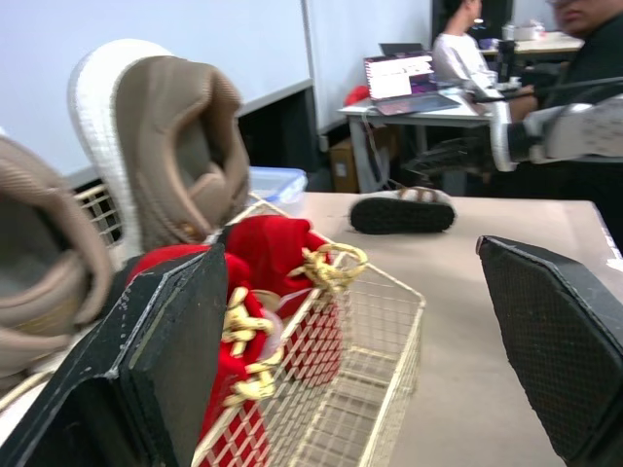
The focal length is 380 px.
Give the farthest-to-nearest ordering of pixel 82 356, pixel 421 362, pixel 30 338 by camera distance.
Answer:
pixel 421 362
pixel 30 338
pixel 82 356

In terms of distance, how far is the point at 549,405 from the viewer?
7.2cm

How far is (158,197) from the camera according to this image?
0.232m

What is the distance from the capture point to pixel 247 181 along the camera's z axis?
1.001ft

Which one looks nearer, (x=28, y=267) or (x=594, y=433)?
(x=594, y=433)

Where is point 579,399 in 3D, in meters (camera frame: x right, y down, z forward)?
(0.045, 0.029, 0.064)

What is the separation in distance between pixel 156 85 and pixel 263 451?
0.778 feet

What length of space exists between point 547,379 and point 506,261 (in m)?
0.025

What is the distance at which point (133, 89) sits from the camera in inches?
9.38

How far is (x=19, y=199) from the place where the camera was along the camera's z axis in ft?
0.538

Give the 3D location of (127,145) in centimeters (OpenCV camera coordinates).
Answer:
(-12.1, -5.5, 24.4)

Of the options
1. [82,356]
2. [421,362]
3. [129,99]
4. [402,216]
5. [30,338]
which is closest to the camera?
[82,356]

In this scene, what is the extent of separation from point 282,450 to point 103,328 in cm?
28.7

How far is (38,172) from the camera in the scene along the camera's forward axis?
16.6cm

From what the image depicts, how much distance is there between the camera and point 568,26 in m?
0.896

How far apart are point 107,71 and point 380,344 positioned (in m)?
0.323

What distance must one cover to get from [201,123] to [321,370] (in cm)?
22.2

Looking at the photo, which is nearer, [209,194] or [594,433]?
[594,433]

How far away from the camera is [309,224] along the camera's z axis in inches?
10.16

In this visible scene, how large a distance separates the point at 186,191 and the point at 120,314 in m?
0.181

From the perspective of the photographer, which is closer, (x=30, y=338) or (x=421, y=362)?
(x=30, y=338)

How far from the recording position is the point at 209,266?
0.086m

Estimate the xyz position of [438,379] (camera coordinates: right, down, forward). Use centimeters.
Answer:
(11.4, 13.8, 34.7)
